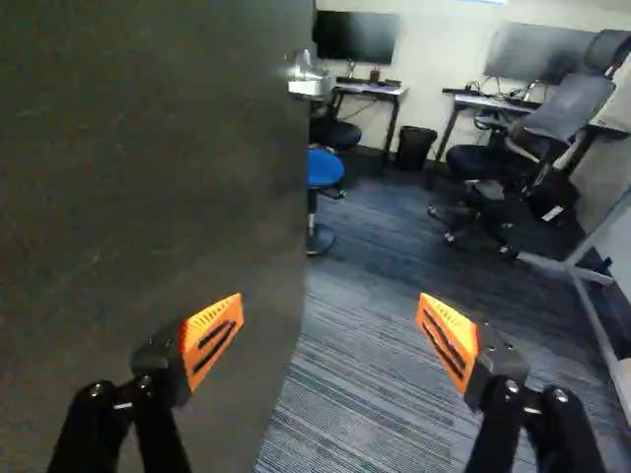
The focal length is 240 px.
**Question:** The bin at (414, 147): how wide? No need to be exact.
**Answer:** roughly 0.3 m

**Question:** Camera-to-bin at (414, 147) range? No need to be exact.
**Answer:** roughly 2.5 m

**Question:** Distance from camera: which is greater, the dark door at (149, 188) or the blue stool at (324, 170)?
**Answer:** the blue stool

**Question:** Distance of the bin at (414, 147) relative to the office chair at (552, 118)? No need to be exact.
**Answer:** roughly 1.2 m

